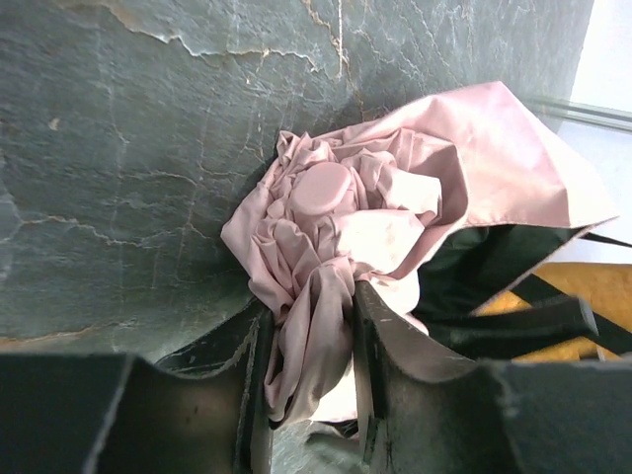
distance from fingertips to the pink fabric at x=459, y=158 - 0.070m
